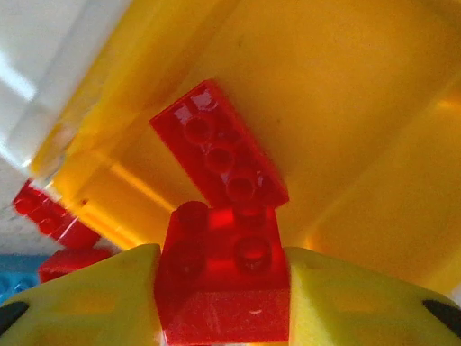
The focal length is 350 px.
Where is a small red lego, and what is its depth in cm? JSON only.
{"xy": [55, 222], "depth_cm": 18.3}
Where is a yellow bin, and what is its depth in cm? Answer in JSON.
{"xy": [348, 31], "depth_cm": 15.7}
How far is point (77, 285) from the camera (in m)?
0.070
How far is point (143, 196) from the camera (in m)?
0.169
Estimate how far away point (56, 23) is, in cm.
17.6
